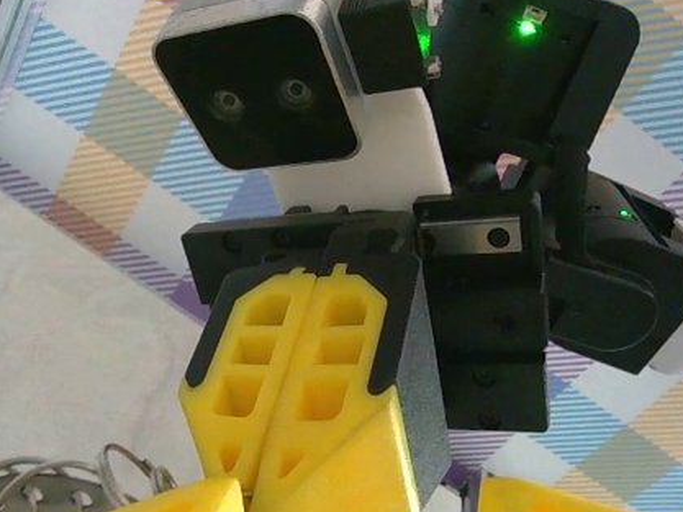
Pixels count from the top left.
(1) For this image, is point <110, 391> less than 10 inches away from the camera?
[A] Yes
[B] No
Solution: [B] No
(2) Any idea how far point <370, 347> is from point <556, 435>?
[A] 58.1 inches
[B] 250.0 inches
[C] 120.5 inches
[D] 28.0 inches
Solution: [D] 28.0 inches
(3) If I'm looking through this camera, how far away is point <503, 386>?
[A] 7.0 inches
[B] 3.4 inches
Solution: [A] 7.0 inches
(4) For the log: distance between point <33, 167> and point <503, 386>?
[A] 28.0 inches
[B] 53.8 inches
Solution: [A] 28.0 inches
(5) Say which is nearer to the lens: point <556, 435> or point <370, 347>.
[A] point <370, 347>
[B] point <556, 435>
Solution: [A] point <370, 347>
